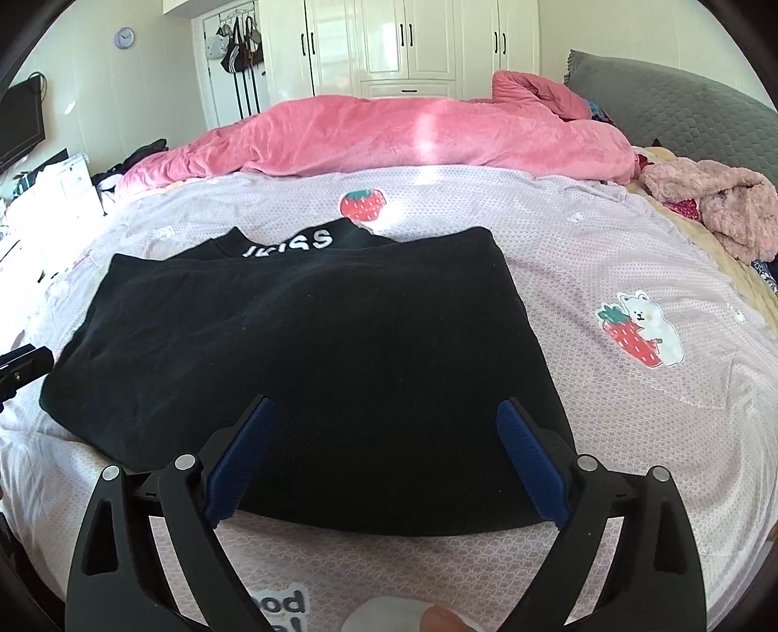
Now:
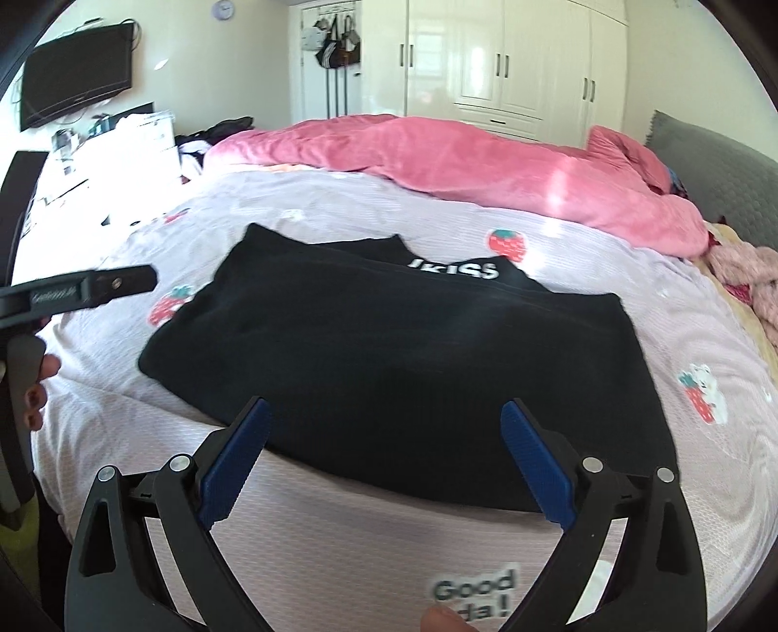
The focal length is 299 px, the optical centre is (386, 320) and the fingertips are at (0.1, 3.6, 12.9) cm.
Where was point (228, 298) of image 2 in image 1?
[91, 330]
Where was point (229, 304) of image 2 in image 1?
[89, 336]
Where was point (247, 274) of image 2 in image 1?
[107, 304]
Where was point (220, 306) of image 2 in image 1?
[85, 339]
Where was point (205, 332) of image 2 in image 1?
[76, 365]
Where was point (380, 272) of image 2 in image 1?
[210, 270]
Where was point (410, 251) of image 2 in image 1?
[249, 240]
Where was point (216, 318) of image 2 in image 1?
[83, 350]
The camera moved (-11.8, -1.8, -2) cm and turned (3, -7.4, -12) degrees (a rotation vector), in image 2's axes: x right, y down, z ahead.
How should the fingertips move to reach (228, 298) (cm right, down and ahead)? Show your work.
Same point in image 1: (91, 330)
Lens distortion: too large to triangulate
Depth by eye: about 24.2 cm
Right of the camera: about -14.2 cm
Down from the camera: about -2.0 cm
Offset = (right, down, depth) - fingertips = (-14.2, -2.0, 24.2) - (0.1, 3.6, 12.9) = (-14.3, -5.6, 11.3) cm
Is that point where the fingertips would close? no
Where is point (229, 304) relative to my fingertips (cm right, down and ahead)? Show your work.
Same point in image 1: (89, 336)
Lens distortion: too large to triangulate
Depth by eye: about 23.2 cm
Right of the camera: about -13.5 cm
Down from the camera: about -1.3 cm
Offset = (right, down, depth) - fingertips = (-13.5, -1.3, 23.2) - (0.1, 3.6, 12.9) = (-13.6, -4.9, 10.3) cm
Is that point where the fingertips would close? no
